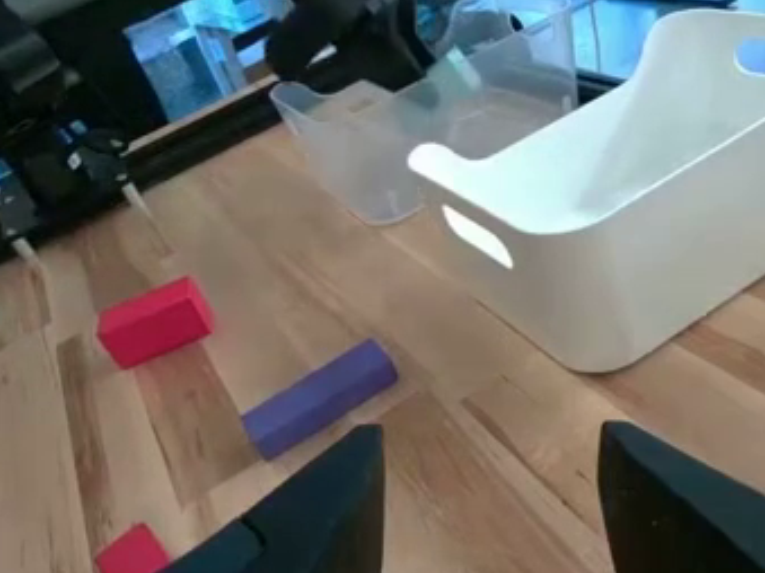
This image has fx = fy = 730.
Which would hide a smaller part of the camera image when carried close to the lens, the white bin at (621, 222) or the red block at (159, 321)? The red block
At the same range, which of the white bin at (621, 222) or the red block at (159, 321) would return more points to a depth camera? The white bin
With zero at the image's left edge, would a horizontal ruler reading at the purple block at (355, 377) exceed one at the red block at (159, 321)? Yes
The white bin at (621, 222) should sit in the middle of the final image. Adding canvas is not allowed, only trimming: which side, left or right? Left
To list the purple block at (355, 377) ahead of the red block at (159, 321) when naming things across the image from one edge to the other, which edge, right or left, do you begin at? Right
